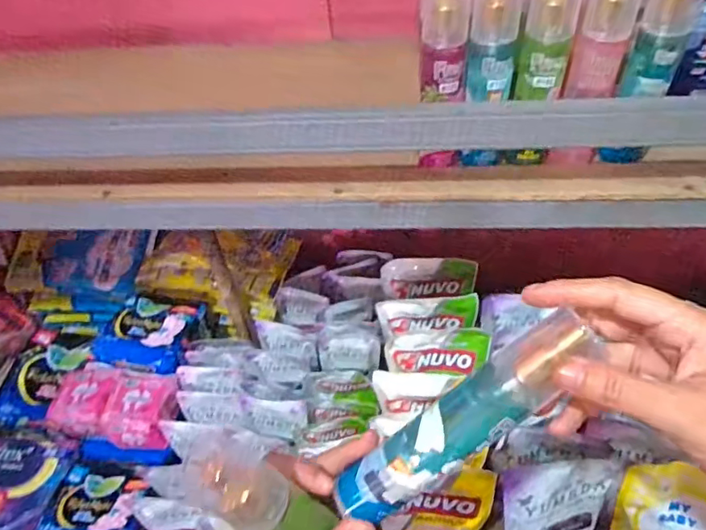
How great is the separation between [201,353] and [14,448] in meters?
0.274

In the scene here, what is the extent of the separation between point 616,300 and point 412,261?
486mm

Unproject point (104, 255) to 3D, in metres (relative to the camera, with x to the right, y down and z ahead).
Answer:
(-0.375, -0.013, 0.815)

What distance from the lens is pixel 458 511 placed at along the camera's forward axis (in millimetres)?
541

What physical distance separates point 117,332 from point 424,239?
1.655 ft

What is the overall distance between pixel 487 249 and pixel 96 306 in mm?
652

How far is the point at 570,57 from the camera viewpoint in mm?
410

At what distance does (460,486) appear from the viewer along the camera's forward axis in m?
0.523

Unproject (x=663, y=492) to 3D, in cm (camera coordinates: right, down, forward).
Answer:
(31.6, 23.2, 52.9)

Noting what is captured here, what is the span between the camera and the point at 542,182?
48.5 cm

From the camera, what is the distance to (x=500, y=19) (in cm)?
40.2

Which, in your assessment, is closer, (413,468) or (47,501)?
(413,468)

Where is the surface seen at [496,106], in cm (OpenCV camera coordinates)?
(10.6, -11.6, 40.2)

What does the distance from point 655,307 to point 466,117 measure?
0.687 ft

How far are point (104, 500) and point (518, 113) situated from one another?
2.108 feet

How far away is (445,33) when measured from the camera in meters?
0.411

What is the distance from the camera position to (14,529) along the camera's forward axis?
2.074ft

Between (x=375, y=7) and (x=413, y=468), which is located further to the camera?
(x=375, y=7)

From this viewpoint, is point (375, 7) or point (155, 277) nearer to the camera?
point (375, 7)

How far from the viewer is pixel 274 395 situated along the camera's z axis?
0.693 metres

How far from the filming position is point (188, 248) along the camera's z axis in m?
0.766

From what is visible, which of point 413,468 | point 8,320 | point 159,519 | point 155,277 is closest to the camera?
point 413,468

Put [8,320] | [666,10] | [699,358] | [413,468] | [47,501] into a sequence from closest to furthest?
[699,358] < [413,468] < [666,10] < [47,501] < [8,320]
